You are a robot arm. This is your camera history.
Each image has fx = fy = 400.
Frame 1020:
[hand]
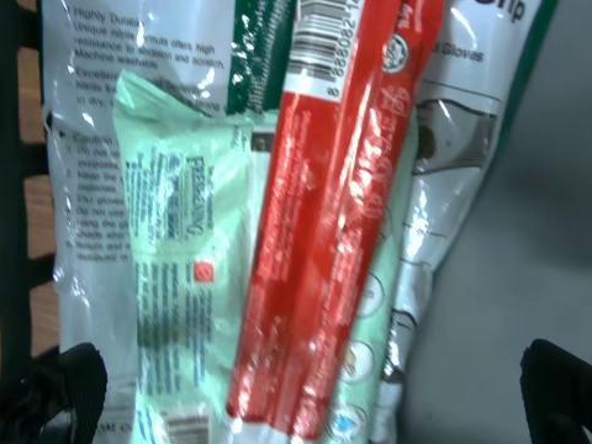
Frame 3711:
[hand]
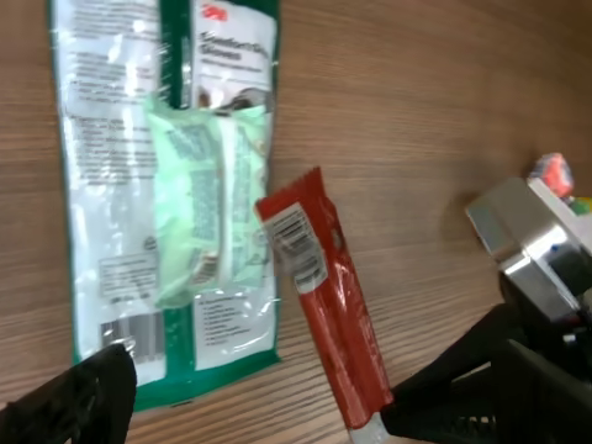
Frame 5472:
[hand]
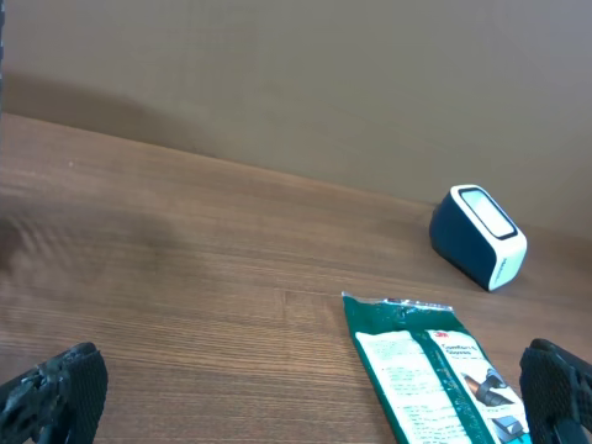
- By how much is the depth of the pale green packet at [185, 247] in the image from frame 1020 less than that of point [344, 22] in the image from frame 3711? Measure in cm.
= 21.3
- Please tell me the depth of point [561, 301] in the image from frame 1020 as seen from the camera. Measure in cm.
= 11.8
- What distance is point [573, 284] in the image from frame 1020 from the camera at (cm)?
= 11.6
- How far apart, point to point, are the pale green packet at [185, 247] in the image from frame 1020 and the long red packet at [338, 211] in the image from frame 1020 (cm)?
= 4.1
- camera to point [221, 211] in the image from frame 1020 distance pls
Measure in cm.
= 10.1
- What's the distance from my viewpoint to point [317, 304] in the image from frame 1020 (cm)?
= 9.4
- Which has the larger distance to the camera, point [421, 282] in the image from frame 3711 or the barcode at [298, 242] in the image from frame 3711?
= point [421, 282] in the image from frame 3711
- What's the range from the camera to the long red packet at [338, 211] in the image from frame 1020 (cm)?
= 8.9
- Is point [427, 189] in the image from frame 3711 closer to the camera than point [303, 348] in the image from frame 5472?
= nope
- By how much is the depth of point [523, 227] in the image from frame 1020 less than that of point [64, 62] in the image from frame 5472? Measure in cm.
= 42.1
